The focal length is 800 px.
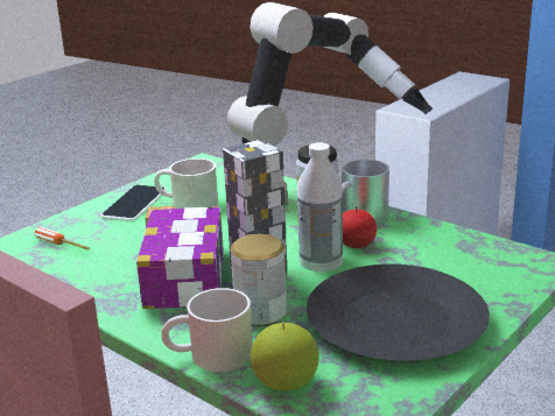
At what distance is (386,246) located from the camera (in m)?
1.310

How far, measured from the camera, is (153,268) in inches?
44.52

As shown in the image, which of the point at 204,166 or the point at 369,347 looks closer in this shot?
the point at 369,347

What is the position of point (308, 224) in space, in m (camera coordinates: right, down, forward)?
(0.047, 0.025, 1.213)

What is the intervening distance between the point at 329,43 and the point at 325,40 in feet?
0.122

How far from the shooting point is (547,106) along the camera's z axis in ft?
9.008

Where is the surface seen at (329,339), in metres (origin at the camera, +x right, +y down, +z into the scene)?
(0.067, 0.171, 1.037)

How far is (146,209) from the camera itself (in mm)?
1467

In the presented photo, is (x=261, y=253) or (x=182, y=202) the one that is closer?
(x=261, y=253)

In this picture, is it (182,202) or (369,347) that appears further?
(182,202)

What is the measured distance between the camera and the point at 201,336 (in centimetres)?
100.1

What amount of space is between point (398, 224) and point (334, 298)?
0.287 meters

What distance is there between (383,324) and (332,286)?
0.107m

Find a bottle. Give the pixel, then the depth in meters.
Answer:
(320, 212), 1.198 meters

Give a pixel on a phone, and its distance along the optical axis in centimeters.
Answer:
(132, 204), 148.0 centimeters

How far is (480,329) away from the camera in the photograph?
1050 millimetres

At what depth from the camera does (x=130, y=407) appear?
95.48 inches

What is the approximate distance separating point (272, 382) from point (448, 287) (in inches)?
13.47

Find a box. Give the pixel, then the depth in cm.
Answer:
[180,255], 113.7 cm

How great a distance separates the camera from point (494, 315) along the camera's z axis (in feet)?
3.654
